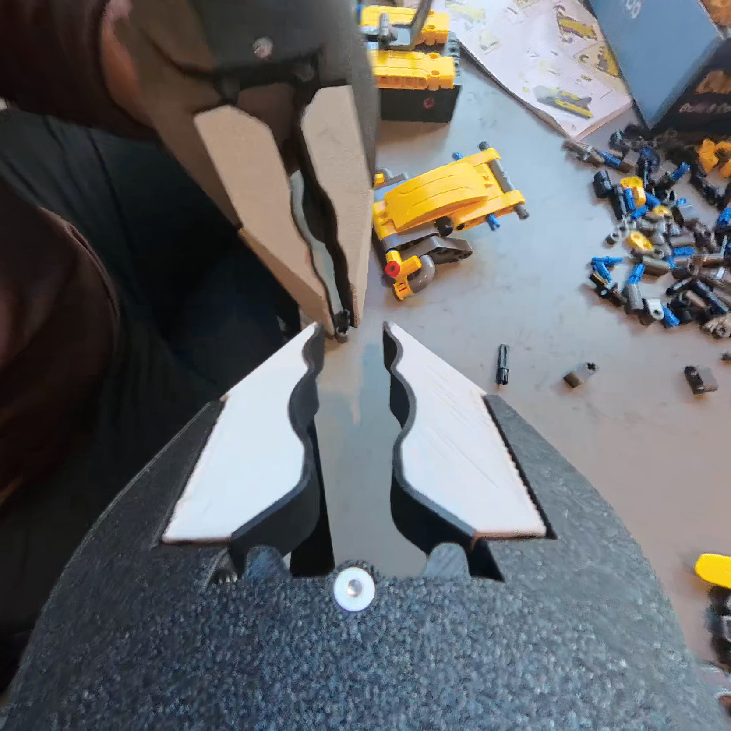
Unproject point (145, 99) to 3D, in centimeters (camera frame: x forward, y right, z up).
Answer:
(12.1, -7.7, 9.3)

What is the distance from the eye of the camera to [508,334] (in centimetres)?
19.7

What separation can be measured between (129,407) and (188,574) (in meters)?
0.258

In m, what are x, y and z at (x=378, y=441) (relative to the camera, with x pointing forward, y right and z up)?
(0.171, 0.006, -0.037)

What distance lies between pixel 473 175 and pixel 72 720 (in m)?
0.228

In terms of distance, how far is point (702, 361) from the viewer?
199mm

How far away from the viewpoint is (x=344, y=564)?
14.9cm

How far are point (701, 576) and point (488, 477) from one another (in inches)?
6.15

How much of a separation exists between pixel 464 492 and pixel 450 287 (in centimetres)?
15.3

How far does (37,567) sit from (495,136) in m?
0.410

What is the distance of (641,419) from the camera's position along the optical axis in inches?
7.26

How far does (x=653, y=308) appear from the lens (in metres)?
0.199

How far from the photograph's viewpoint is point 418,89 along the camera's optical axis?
0.228 metres

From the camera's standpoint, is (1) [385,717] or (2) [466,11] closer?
(1) [385,717]

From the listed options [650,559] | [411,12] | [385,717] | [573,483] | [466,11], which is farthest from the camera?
[466,11]

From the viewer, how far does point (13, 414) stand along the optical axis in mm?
201

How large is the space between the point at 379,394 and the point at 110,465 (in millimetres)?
200

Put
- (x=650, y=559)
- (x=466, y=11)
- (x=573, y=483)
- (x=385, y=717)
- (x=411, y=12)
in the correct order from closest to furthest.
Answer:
(x=385, y=717) < (x=573, y=483) < (x=650, y=559) < (x=411, y=12) < (x=466, y=11)

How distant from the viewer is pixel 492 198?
19.2 centimetres

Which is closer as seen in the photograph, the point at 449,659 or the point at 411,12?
the point at 449,659

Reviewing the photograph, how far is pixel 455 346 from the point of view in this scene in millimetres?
192

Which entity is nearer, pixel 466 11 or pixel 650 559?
pixel 650 559

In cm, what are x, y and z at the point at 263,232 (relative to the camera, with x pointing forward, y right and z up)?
(14.5, -4.2, 5.5)
